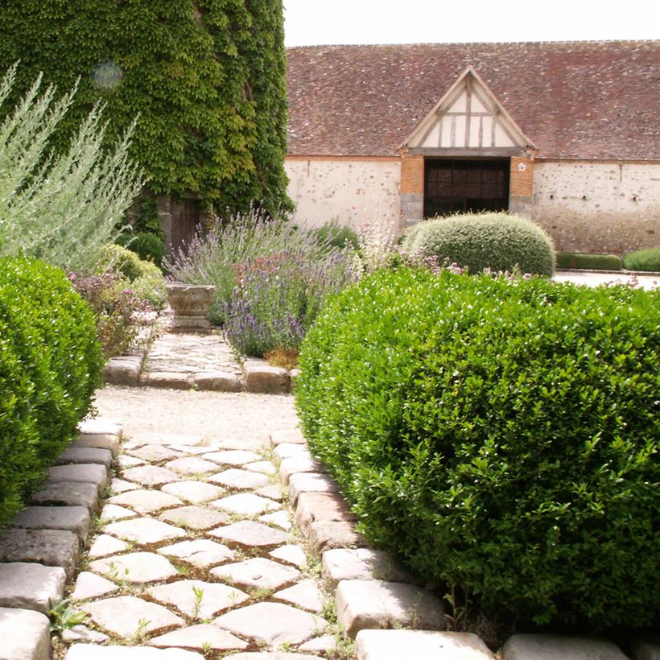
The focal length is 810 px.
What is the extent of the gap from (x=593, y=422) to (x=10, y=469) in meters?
1.84

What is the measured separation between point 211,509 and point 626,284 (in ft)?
7.30

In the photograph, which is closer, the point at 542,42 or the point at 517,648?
the point at 517,648

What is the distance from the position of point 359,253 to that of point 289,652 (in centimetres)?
974

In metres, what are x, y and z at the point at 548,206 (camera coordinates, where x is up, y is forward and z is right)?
(3.36, 21.98, 5.94)

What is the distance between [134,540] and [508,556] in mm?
1542

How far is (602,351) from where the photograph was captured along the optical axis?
8.48 feet

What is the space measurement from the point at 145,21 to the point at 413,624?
1221 centimetres

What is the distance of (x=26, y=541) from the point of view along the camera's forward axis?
2.90 meters

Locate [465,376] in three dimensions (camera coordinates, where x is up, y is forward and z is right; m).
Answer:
(-0.15, 2.62, 0.44)

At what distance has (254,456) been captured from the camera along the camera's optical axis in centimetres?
450

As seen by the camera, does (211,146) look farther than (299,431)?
Yes

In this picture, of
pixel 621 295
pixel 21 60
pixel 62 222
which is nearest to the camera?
pixel 621 295

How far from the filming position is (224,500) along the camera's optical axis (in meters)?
3.71

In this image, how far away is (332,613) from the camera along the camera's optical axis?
8.73 ft

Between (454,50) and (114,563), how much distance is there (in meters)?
23.3

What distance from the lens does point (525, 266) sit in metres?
12.9

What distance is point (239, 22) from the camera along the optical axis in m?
13.6

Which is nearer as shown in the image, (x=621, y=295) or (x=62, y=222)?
(x=621, y=295)

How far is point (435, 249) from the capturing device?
42.3 feet

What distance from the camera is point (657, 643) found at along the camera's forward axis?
7.77 ft

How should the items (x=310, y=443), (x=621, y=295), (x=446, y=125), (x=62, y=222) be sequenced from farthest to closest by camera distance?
(x=446, y=125), (x=62, y=222), (x=310, y=443), (x=621, y=295)

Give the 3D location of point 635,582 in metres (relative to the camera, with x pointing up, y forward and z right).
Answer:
(-0.72, 2.30, 0.87)
